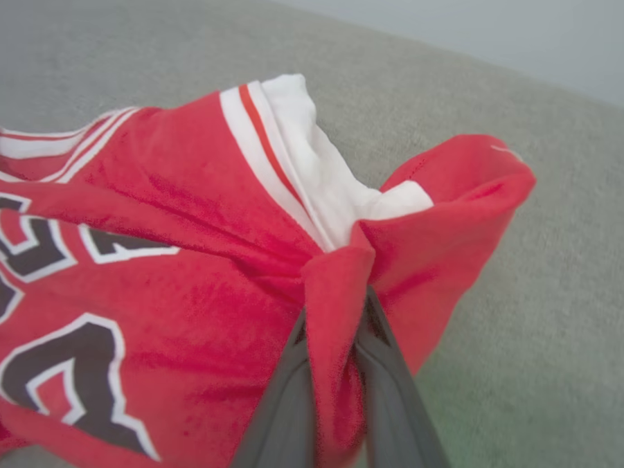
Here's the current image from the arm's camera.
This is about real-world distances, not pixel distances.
how far is it pixel (582, 285) to pixel (611, 158)
A rough figure will do.
Just about 94 mm.

For this photo, is pixel (480, 389) or pixel (611, 158) closer to the camera?
Pixel (480, 389) is closer to the camera.

Depth of pixel (582, 285) from the viewer? A rough figure will do.
146 mm.

Tell me the distance between the camera and pixel (618, 446). A rough figure will do.
Roughly 112 mm.

What's the depth to pixel (338, 100)? A rough figure will do.
About 238 mm from the camera.

